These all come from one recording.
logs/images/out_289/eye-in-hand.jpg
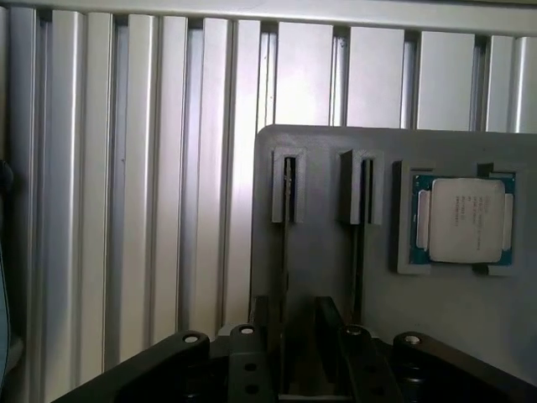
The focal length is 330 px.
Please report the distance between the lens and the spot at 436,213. 16.3 cm
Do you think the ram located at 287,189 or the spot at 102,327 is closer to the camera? The ram located at 287,189
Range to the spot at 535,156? 17.8 cm
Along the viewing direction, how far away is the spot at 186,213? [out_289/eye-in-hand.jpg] 18.5 cm
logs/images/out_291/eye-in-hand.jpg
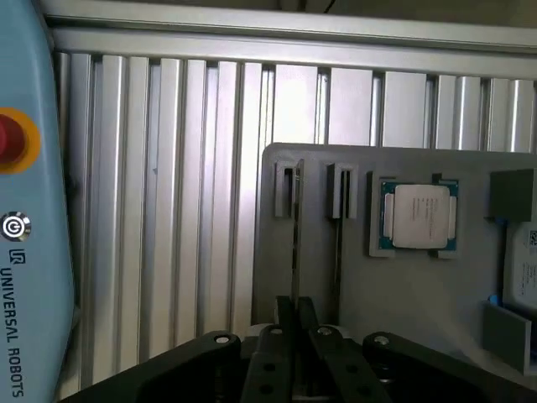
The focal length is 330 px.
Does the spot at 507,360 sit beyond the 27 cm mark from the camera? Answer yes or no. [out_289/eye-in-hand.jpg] No
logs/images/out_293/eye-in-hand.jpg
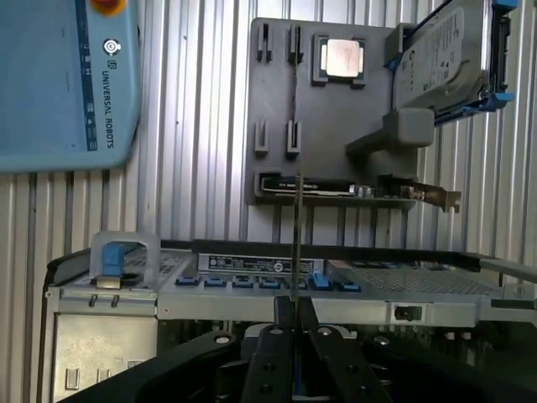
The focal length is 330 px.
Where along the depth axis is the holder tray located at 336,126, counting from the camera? 39.0 cm
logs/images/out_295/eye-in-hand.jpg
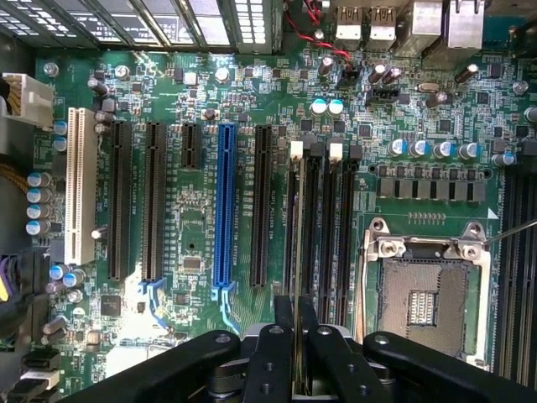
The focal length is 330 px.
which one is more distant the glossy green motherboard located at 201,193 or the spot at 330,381 The glossy green motherboard located at 201,193
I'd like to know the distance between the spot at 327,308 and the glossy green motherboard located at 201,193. 9.8 cm
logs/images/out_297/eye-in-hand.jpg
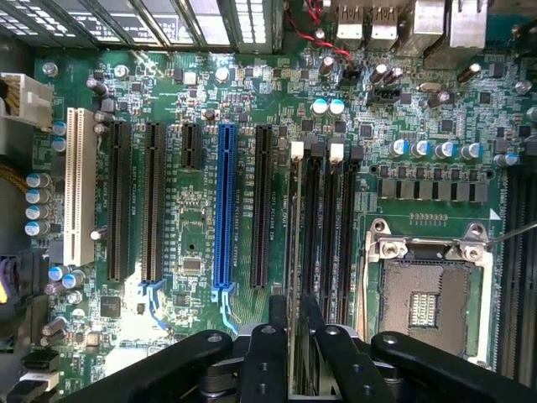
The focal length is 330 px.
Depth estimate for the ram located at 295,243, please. 18.8 cm
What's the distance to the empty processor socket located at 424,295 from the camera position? 18.8 cm
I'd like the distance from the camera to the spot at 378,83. 18.5 cm
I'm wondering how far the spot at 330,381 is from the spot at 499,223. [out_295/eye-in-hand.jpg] 16.2 cm
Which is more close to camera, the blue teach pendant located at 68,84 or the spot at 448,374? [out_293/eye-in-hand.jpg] The spot at 448,374
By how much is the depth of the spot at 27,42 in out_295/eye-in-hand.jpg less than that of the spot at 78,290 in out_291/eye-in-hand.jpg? 4.4 cm
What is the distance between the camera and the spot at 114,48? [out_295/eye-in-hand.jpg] 19.0 cm
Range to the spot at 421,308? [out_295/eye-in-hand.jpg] 19.0 cm
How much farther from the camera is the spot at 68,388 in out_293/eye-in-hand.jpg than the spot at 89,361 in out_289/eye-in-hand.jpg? 3.4 cm
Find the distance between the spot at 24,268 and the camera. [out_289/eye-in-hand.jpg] 18.0 cm
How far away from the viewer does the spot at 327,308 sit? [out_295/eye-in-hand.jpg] 18.9 cm
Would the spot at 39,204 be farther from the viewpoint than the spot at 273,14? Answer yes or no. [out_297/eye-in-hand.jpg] Yes
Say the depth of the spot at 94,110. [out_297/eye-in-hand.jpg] 19.0 cm
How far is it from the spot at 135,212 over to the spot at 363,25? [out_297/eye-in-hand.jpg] 16.6 cm
